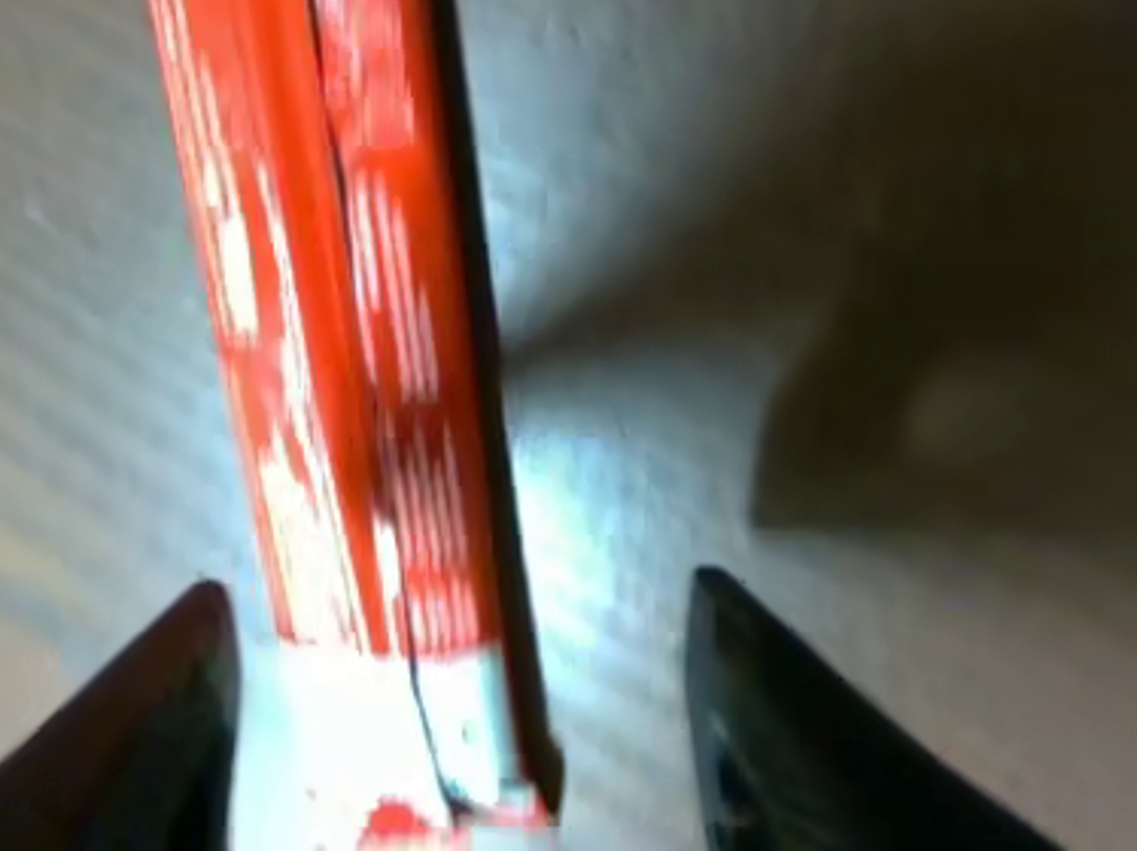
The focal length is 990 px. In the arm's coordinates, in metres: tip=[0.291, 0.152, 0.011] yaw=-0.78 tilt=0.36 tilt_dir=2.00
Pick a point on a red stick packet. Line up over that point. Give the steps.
Red stick packet: pixel (329, 214)
Going straight down, the gripper lands at: (485, 580)
Error right in the picture ≈ -0.015 m
Error up in the picture ≈ 0.041 m
Picture right, in the arm's axes = (cos(yaw), sin(yaw)) = (cos(-0.78), sin(-0.78)) = (0.711, -0.703)
Picture up, in the arm's axes = (-sin(yaw), cos(yaw)) = (0.703, 0.711)
Move = error right · picture right + error up · picture up = -0.015 · (0.711, -0.703) + 0.041 · (0.703, 0.711) = (0.018, 0.040) m
Target = tip + move = (0.291, 0.152) + (0.018, 0.040) = (0.309, 0.192) m
Length of the move = √(0.018² + 0.040²) = 0.044 m
Lined up to begin with (within 0.02 m)? 0.044 ≥ 0.02, so no
